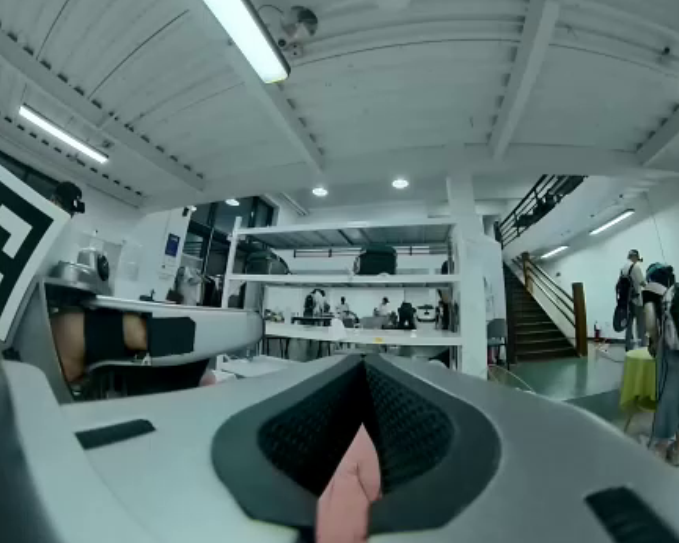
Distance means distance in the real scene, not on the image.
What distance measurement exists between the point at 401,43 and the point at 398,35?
2.46 inches

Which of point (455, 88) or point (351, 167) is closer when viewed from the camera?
point (455, 88)

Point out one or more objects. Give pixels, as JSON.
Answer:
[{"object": "pink cushion", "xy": [345, 513]}]

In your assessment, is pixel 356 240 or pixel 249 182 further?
pixel 249 182

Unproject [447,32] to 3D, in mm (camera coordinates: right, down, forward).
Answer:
(649, -1527, 967)

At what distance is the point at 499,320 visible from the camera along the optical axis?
9.389 feet

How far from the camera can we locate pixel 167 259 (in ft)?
15.164

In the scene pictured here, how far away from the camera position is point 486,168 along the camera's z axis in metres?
2.010

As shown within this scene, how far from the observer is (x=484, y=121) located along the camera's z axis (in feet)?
5.514

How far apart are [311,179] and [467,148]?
1.794m

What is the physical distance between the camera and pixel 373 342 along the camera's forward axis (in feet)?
5.307

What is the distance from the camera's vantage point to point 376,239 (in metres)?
2.098

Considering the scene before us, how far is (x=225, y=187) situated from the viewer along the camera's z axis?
3.113 meters

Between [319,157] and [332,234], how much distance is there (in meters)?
1.050

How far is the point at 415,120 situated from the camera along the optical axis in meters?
1.835

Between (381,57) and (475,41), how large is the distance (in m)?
0.672

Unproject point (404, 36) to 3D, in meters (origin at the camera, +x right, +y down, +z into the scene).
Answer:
(0.383, -1.527, 1.071)

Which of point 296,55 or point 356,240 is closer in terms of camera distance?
point 296,55
